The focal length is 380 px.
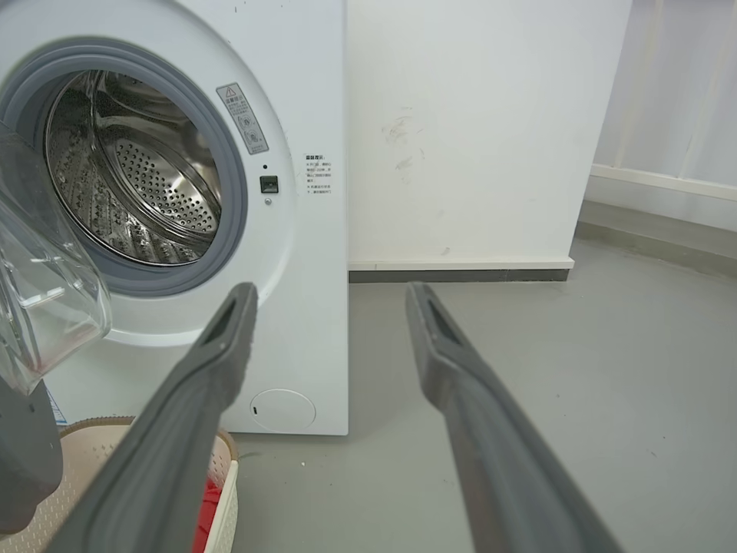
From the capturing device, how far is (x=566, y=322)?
105.0cm

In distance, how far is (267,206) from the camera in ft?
1.594

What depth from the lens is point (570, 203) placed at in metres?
1.118

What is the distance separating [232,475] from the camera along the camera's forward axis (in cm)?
46.4

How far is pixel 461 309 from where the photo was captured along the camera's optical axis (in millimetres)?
1096

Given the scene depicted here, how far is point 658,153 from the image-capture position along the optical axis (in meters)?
1.453

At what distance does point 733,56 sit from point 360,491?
164.6 cm

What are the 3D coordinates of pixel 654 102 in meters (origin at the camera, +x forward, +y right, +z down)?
(1.378, 0.979, -0.599)

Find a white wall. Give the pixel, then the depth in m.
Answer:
[472,130], 1.002 m

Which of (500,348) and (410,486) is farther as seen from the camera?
(500,348)

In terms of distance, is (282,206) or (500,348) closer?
(282,206)

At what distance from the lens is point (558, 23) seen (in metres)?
0.902

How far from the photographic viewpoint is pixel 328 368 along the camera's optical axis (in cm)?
60.1

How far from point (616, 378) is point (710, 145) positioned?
1.020 metres

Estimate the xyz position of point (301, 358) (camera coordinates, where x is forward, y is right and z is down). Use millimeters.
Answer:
(590, -107, 128)

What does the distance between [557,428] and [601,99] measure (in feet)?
2.606

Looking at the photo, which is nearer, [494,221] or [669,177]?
[494,221]

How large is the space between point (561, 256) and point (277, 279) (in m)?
0.967
